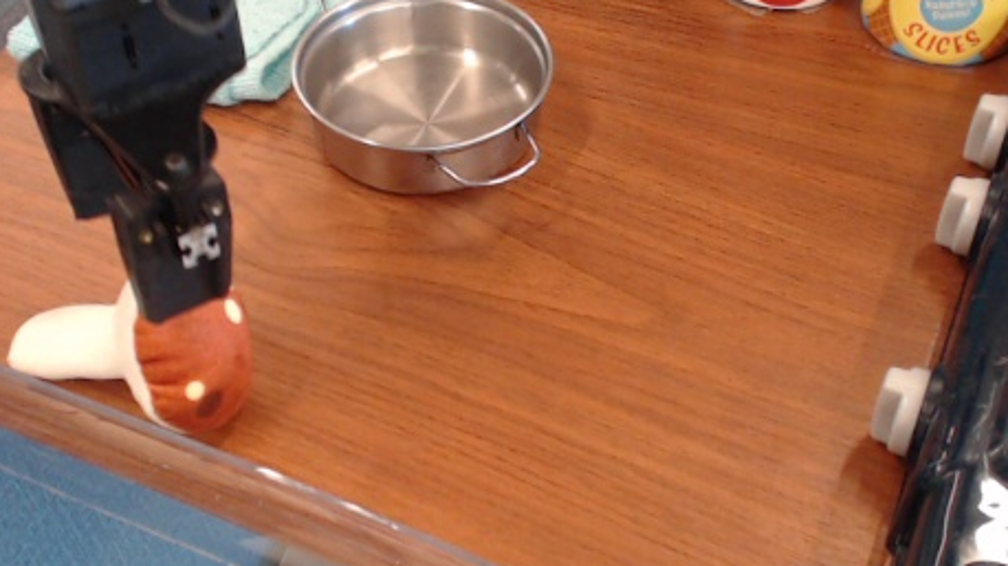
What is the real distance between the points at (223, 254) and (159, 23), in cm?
6.8
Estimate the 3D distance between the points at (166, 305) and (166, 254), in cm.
2.2
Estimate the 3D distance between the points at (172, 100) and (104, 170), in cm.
7.1
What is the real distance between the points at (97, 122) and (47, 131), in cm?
5.7
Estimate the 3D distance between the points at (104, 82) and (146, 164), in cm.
2.8
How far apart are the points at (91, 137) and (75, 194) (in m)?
0.020
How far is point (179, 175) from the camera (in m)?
0.337
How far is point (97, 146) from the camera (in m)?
0.410
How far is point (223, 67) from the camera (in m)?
0.369
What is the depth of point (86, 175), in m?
0.414
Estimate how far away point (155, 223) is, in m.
0.353
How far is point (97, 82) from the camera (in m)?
0.348
